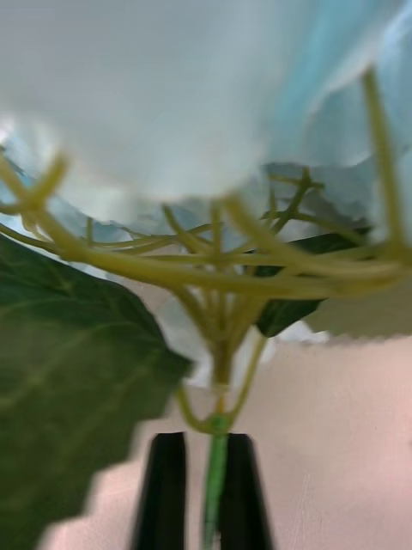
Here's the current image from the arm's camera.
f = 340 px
Q: Say whether point (x=336, y=308) is located less than 20 centimeters from the camera that shot this.
A: Yes
Q: Find the distance between point (x=324, y=382) and the camera.
A: ~12.2 centimeters
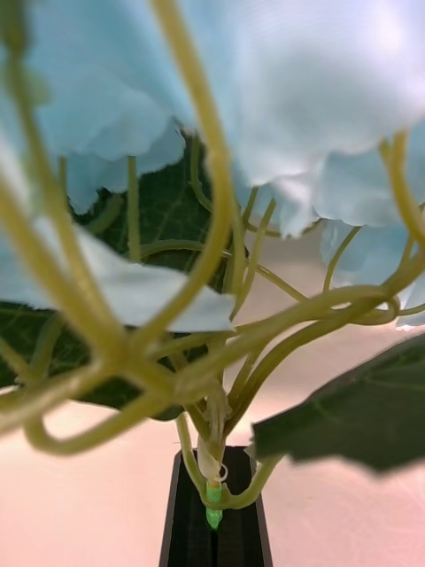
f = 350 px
Q: Say whether point (x=328, y=492) is located less than 6 centimeters from the camera that shot this.
A: No
Q: Find the distance between point (x=73, y=518) and the camera.
A: ~14.6 centimeters
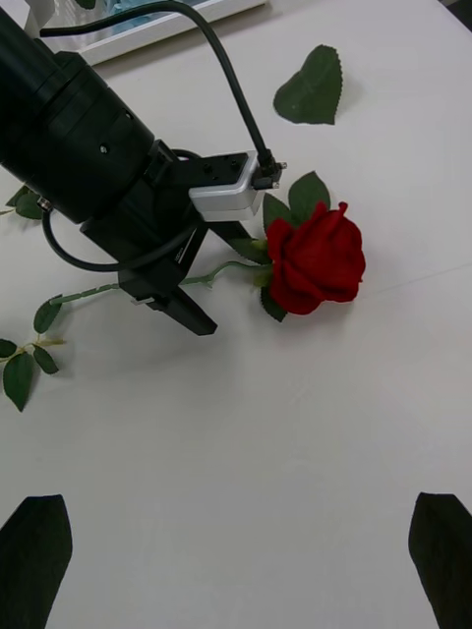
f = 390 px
Q: Say whether point (x=200, y=570) is located less than 12 centimeters from the camera that shot this.
A: No
Q: Find the distance between point (x=388, y=107) and the camera.
A: ~43.6 centimeters
